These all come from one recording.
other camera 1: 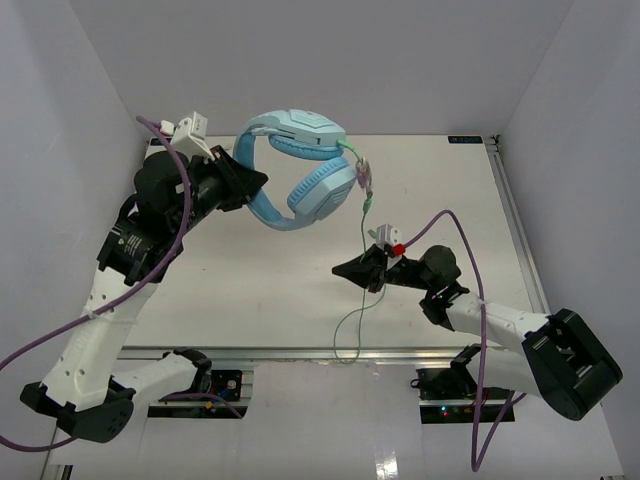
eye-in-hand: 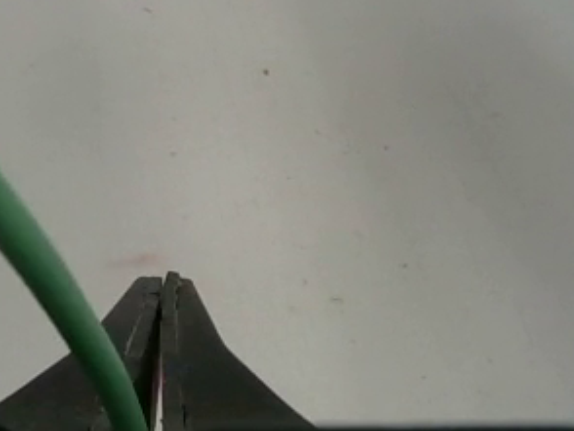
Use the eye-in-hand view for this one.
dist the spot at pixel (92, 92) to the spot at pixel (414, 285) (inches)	10
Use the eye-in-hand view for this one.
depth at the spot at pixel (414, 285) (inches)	16
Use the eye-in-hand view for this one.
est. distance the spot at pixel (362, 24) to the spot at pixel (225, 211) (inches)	9
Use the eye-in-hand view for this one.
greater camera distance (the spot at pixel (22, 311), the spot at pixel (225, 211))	spot at pixel (225, 211)
